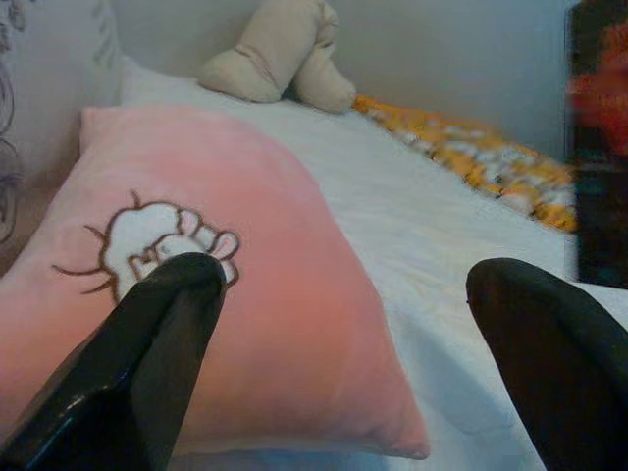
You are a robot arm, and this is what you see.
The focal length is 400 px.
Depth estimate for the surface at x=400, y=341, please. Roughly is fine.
0.39 m

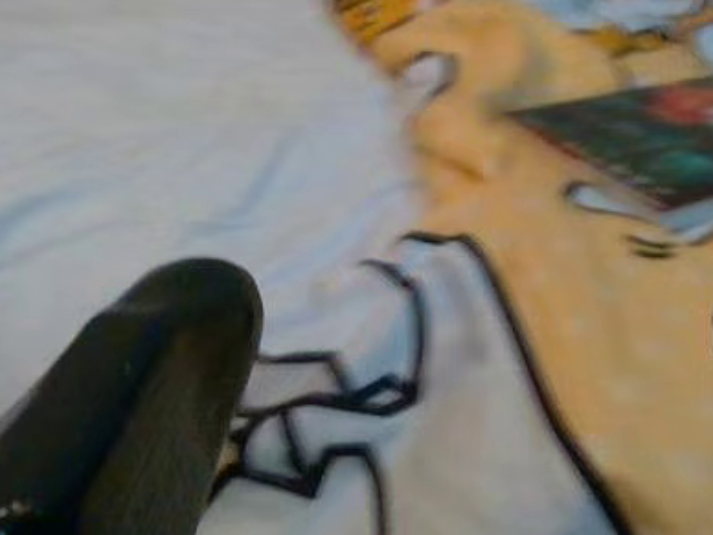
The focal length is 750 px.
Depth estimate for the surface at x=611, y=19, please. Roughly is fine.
0.62 m

